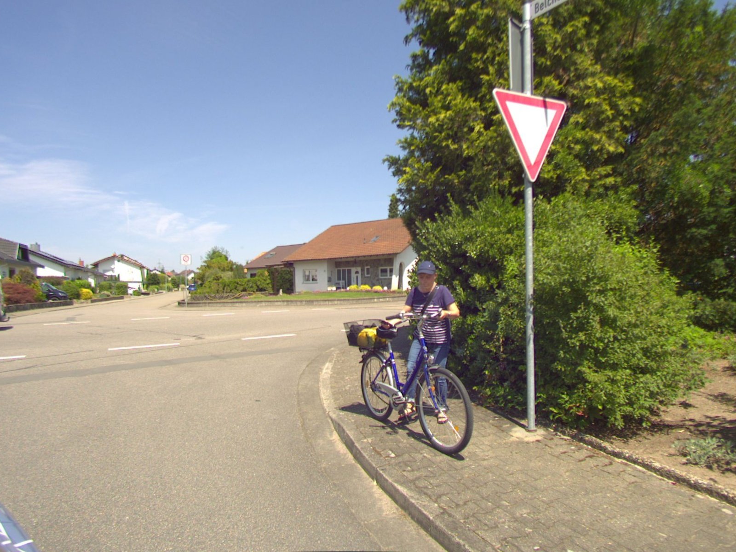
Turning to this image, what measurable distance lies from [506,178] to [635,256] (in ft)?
8.71

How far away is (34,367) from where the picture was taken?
797 centimetres

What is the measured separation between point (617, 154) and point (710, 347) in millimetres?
6090

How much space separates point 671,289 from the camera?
405 centimetres

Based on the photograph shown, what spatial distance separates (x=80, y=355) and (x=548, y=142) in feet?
30.9

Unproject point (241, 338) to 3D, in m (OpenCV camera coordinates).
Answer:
(-3.31, 1.59, 11.91)

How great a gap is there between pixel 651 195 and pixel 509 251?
323 cm

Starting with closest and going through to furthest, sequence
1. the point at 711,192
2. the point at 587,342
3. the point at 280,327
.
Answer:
the point at 587,342, the point at 711,192, the point at 280,327

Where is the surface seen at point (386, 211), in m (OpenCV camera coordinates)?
(2.82, -9.81, 71.79)

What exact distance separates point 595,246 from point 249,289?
45.4 meters

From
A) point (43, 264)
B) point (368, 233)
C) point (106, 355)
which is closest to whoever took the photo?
point (106, 355)

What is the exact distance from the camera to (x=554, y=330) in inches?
170

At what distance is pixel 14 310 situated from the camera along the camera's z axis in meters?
14.2

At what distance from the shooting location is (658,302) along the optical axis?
3923 millimetres

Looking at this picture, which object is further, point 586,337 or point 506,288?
point 506,288

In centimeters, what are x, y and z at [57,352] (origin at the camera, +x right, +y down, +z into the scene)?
(-671, 160, 965)

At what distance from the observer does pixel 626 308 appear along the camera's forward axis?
376 centimetres

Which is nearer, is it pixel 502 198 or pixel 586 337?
pixel 586 337

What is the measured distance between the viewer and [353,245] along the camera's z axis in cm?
4420

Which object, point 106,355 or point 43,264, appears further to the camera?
point 43,264

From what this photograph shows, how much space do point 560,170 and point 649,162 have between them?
160 cm

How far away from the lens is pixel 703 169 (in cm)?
668

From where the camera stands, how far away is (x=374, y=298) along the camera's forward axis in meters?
36.1
